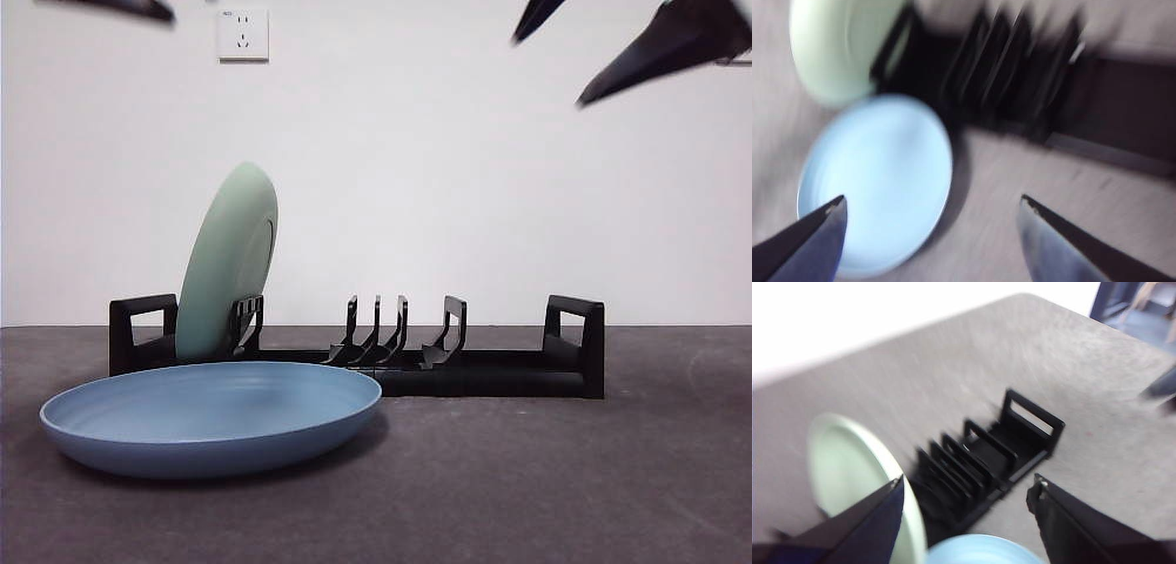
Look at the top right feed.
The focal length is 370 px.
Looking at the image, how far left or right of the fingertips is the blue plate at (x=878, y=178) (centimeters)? 6.5 cm left
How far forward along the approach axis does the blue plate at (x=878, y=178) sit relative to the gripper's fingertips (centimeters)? 27.8 cm
